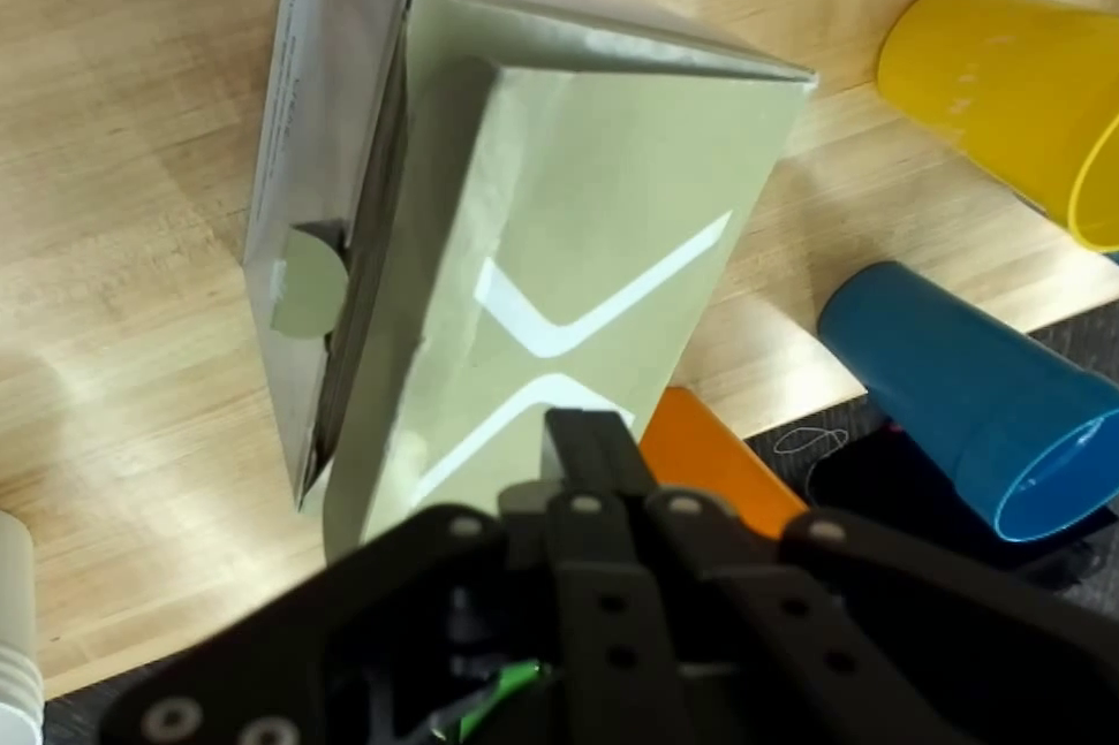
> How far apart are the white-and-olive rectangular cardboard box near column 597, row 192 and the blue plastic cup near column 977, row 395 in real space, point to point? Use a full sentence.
The distance separating the white-and-olive rectangular cardboard box and the blue plastic cup near column 977, row 395 is roughly 32.0 cm.
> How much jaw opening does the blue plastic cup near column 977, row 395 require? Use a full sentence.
For the blue plastic cup near column 977, row 395, the width is 7.9 cm.
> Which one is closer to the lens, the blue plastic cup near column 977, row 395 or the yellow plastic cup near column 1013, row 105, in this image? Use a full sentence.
Looking at the blue plastic cup near column 977, row 395 and the yellow plastic cup near column 1013, row 105, the camera sits closer to the yellow plastic cup.
